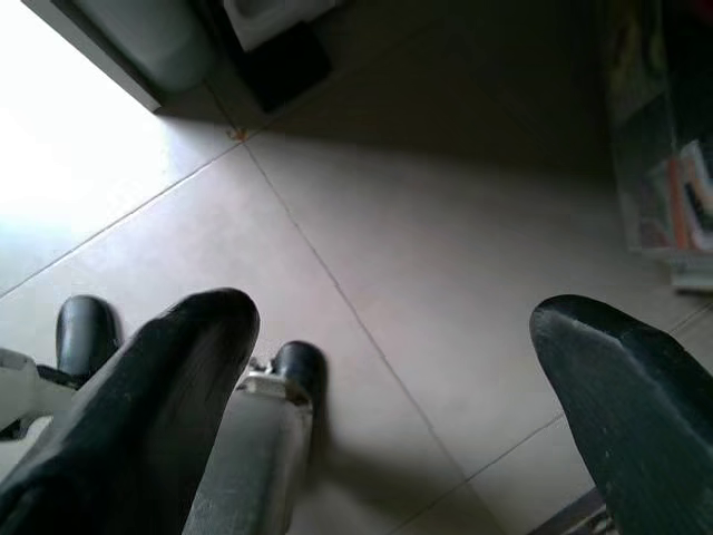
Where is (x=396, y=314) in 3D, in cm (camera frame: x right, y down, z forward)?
(5.5, 7.4, 64.4)

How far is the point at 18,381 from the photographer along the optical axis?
406mm

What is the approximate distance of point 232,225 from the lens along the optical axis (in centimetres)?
64.3

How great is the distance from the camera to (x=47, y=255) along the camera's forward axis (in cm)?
64.2

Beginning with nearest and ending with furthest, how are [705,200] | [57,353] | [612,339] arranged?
1. [612,339]
2. [705,200]
3. [57,353]

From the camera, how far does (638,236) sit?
60.3 centimetres

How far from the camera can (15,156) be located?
641 mm

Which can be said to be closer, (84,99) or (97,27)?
(97,27)

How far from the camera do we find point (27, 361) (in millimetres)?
424

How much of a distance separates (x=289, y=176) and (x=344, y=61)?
183 mm

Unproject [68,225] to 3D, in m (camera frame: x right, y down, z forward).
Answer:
(-0.416, -0.054, 0.641)

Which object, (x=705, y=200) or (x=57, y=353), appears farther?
(x=57, y=353)

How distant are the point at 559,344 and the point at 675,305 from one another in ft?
2.32

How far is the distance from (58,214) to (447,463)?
0.66 m

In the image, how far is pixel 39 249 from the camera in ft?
2.10

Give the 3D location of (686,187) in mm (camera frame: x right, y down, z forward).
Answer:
(352, -81, 479)

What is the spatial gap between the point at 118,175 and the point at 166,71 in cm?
16.8

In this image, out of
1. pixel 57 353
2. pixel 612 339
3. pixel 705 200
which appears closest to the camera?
pixel 612 339

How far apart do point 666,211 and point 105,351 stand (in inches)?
29.08

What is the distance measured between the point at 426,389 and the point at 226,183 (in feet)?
1.35

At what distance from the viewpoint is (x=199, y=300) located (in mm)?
85

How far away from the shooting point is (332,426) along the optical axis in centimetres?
64.1

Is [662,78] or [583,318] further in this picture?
[662,78]
